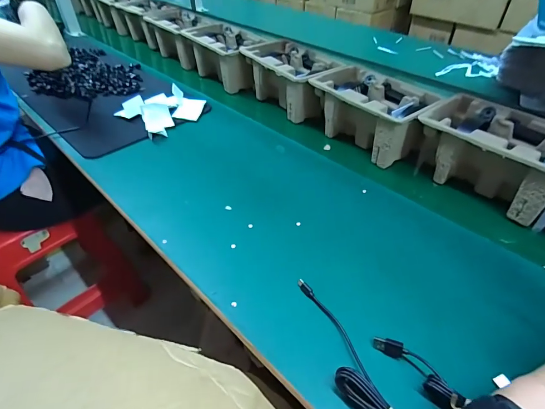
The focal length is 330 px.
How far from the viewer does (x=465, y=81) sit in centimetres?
91.6

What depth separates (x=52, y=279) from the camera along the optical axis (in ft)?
4.267

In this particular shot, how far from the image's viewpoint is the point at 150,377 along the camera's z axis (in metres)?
0.386

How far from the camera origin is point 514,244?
476 millimetres

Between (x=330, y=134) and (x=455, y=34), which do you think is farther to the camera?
(x=455, y=34)

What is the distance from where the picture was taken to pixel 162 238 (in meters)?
0.479

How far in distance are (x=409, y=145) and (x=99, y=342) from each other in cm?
60.1

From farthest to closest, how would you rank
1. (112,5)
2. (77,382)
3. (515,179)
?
(112,5) → (515,179) → (77,382)

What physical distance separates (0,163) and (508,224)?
101.1 centimetres

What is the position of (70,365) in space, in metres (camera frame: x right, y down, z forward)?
(-0.236, 0.189, 0.388)

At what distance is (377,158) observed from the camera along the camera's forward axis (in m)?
0.618

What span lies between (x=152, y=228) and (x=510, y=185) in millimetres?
559

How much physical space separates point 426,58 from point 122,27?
1058 mm

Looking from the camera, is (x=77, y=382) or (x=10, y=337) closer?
(x=77, y=382)

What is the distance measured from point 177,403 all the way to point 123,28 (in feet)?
4.204

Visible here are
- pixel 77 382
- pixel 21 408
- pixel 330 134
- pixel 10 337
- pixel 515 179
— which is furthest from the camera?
pixel 330 134

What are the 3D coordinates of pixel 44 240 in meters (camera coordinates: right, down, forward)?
(-0.611, 0.096, 0.886)

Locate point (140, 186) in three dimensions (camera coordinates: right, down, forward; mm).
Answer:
(-227, -30, 572)

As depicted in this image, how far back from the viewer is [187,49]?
923 millimetres

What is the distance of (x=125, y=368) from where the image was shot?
391 mm

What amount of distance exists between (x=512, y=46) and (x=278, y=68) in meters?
0.527

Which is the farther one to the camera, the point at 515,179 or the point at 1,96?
the point at 1,96

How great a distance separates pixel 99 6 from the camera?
4.056ft
